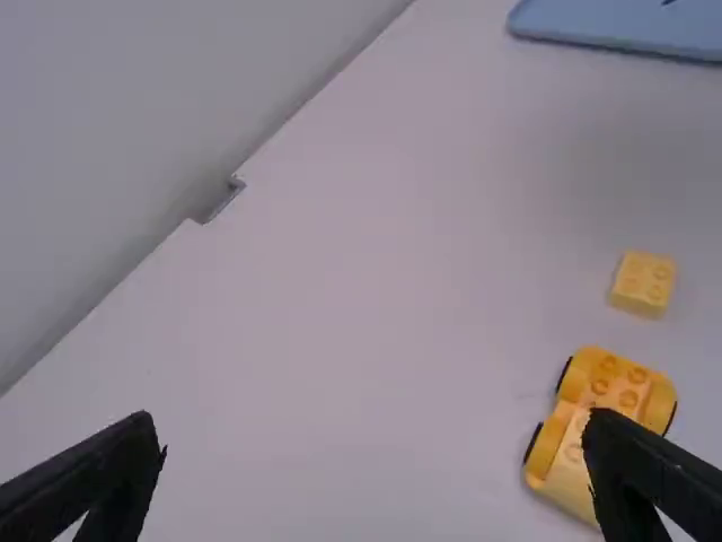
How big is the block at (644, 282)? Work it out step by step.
Actual size ≈ 4.2 cm
Opposite edges: (634, 313), (654, 254)
Size in the image = √((654 − 634)² + (313 − 254)²) = 62 px
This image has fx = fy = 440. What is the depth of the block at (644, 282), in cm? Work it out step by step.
Depth = focal length × actual size ÷ size in the image = 440 × 4.2 ÷ 62 = 29.8 cm
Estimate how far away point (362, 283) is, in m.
0.366
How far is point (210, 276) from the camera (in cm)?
41.5
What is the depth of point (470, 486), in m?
0.265
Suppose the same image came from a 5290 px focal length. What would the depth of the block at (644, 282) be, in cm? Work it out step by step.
Depth = focal length × actual size ÷ size in the image = 5290 × 4.2 ÷ 62 = 358.4 cm
